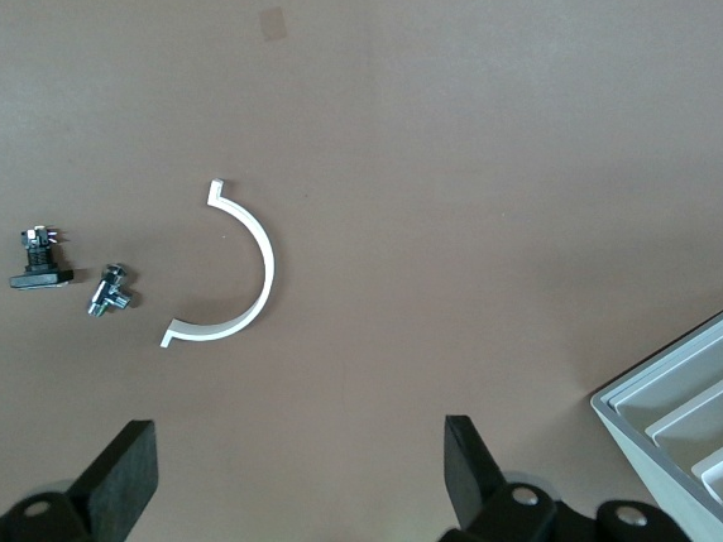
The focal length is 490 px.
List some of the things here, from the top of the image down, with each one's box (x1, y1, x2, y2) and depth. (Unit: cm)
1. white curved plastic part: [161, 179, 274, 347]; 53.8 cm
2. silver metal connector: [88, 264, 131, 317]; 52.5 cm

